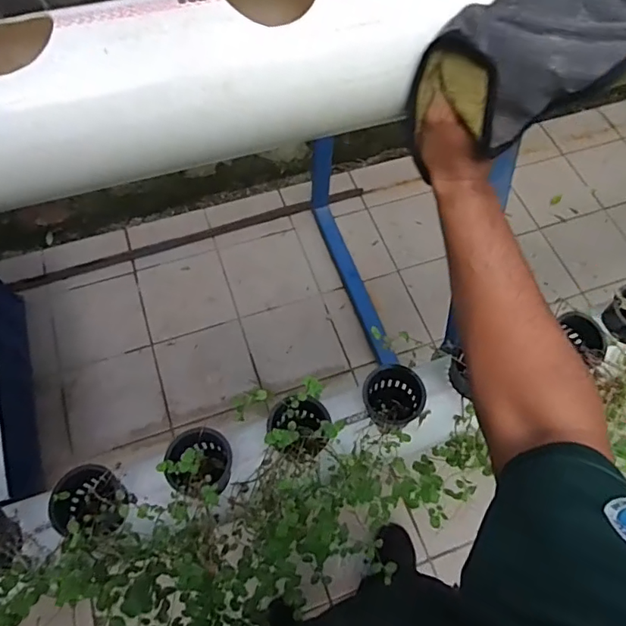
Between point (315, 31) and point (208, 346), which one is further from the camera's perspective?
point (208, 346)

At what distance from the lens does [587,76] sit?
1.101ft

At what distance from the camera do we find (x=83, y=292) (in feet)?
5.56

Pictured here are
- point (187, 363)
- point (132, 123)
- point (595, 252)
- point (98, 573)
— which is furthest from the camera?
point (595, 252)

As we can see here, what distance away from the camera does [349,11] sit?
332 millimetres

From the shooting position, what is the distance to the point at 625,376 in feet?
2.21

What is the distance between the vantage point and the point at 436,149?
0.39 metres

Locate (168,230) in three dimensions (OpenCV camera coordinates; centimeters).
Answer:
(-53.2, -30.6, 185.7)

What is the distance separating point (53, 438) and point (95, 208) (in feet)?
2.63

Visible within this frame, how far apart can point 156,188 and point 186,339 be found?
1.982 feet

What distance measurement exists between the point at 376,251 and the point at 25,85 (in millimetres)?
1554

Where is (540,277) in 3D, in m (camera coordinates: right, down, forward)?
(0.813, -0.126, 1.798)

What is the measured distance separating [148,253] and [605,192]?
1732 mm

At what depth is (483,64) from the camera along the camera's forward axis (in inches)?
13.12

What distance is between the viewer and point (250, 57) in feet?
1.04

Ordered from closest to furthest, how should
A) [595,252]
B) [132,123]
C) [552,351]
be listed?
[132,123] < [552,351] < [595,252]

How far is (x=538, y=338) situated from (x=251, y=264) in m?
1.47

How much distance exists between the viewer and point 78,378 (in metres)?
1.56

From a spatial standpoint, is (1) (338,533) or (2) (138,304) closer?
(1) (338,533)

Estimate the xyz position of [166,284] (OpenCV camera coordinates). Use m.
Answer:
(-0.503, -0.098, 1.730)

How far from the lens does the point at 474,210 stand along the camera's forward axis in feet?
1.30

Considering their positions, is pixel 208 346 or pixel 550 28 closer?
pixel 550 28

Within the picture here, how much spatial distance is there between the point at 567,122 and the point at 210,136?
211.7 cm
